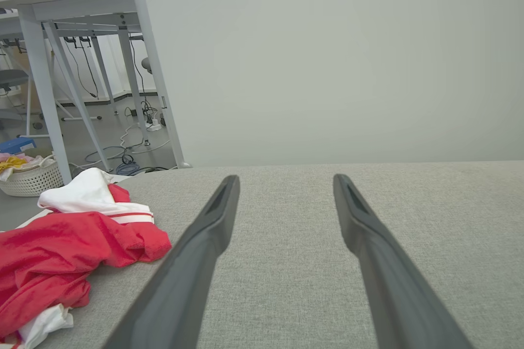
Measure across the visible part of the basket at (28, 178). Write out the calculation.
Real size ≈ 12.6 cm
Endpoints: (25, 169), (35, 196)
Size in pixels = √((35 - 25)² + (196 - 169)²) = 29 px
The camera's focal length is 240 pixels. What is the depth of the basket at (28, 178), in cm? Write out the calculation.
Distance = focal length × real size / size in pixels = 240 × 12.6 / 29 = 104.3 cm
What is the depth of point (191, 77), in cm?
63.2
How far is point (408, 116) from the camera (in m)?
0.645
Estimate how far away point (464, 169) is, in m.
0.441
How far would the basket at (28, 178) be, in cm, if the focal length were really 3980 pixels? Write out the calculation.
Distance = focal length × real size / size in pixels = 3980 × 12.6 / 29 = 1729.2 cm
